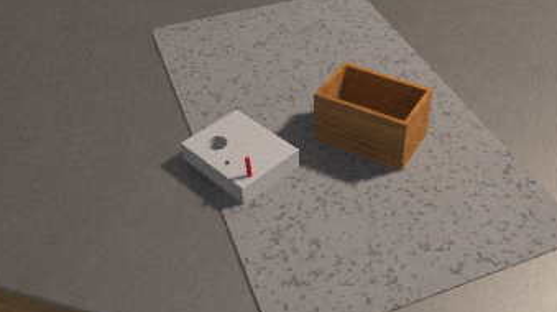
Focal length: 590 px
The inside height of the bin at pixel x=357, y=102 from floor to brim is 5 centimeters.
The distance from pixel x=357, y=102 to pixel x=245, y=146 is 14 centimeters.
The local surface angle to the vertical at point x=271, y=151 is 90 deg.
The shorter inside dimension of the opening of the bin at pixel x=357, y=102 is 5 centimeters.
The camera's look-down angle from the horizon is 42 deg.
